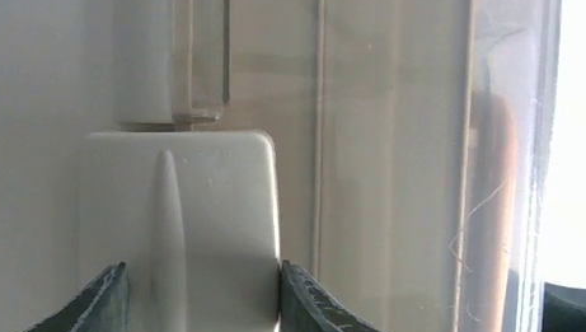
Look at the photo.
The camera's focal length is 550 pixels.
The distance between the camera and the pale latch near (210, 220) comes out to 143 mm.
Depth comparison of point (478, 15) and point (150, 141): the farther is point (478, 15).
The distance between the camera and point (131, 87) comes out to 154 mm.
